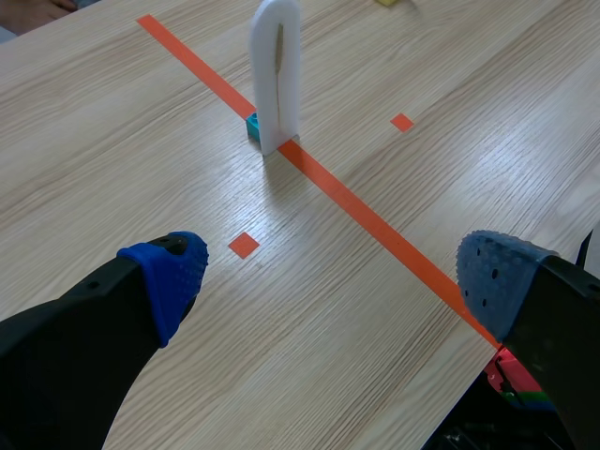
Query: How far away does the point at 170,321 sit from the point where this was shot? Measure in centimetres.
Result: approximately 10.0 centimetres
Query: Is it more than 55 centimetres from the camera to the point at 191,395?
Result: no
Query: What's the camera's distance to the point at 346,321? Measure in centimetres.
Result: approximately 30.4 centimetres
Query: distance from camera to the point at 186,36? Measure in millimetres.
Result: approximately 440 millimetres
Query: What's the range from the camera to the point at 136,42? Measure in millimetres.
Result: approximately 433 millimetres
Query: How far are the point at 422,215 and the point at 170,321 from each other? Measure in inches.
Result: approximately 11.5 inches
